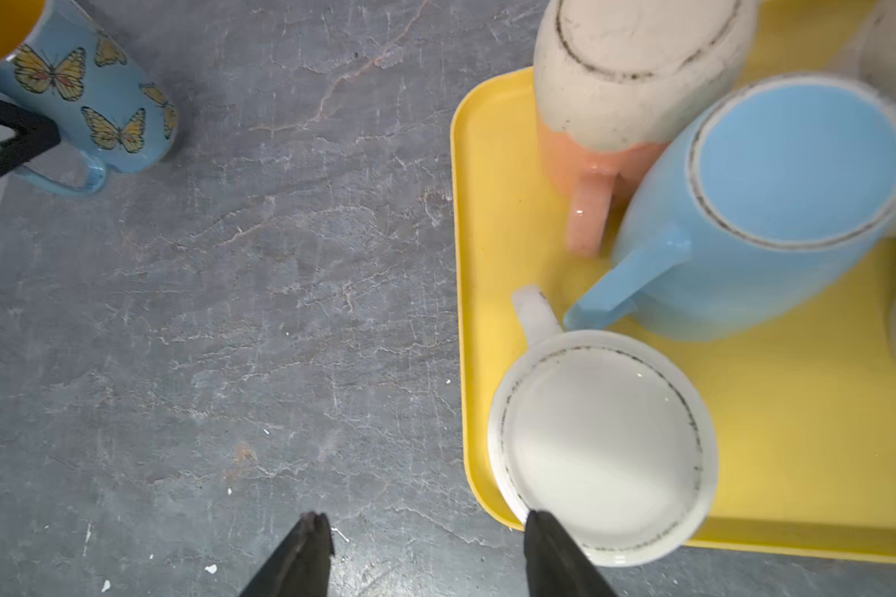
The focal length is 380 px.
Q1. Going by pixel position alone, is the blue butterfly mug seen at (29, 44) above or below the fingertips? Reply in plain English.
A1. In the photo, the blue butterfly mug seen at (29, 44) is above the fingertips.

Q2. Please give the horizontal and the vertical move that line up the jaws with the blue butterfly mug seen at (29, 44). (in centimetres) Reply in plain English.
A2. 26 centimeters to the left and 12 centimeters up.

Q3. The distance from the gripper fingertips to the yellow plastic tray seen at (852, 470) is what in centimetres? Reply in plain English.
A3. 22 centimeters.

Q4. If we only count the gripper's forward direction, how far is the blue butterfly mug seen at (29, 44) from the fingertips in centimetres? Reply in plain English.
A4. Estimated 24 centimeters.

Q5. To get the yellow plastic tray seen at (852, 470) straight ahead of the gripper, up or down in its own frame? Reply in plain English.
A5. Go down.

